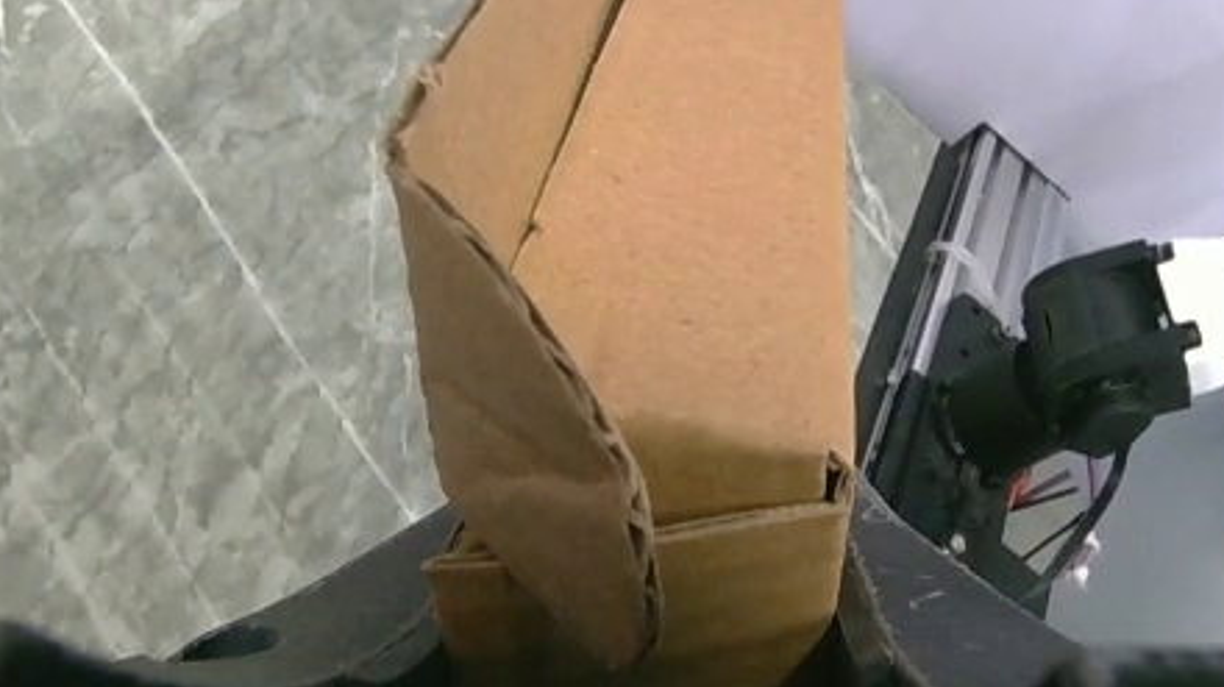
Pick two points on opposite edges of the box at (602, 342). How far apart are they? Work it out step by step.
Actual span ≈ 3.5 cm
Opposite edges: (418, 348), (846, 336)
Span in pixels = sqrt((846 - 418)^2 + (348 - 336)^2) = 428 px
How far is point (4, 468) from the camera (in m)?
0.339
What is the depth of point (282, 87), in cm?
46.9
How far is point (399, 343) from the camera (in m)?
0.443
